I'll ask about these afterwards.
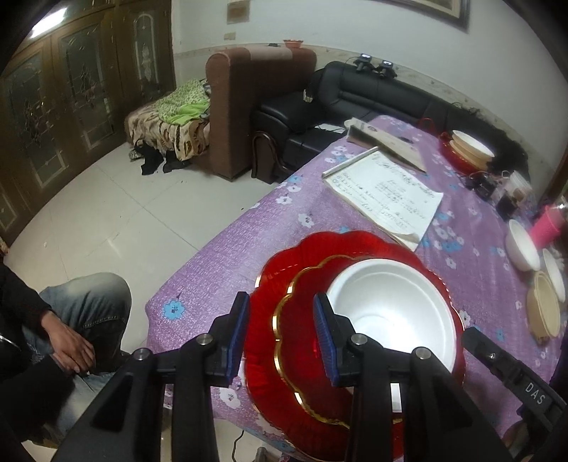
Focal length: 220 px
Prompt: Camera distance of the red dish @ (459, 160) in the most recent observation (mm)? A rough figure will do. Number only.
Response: 407

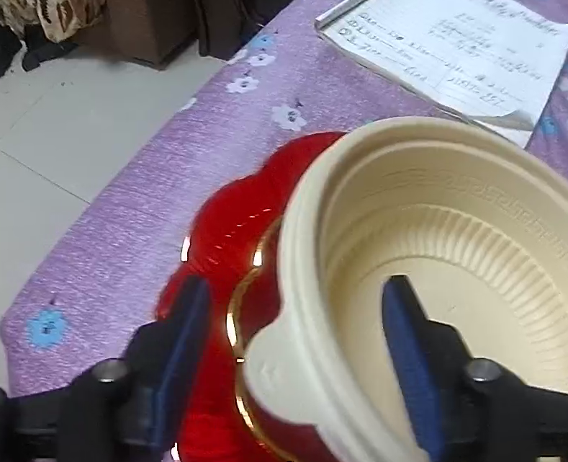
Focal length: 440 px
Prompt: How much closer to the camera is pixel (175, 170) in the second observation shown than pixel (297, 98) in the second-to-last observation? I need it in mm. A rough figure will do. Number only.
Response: 1047

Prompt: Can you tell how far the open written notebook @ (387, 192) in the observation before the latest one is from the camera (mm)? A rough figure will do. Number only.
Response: 317

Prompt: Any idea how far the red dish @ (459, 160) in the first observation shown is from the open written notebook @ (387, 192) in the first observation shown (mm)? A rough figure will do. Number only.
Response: 346

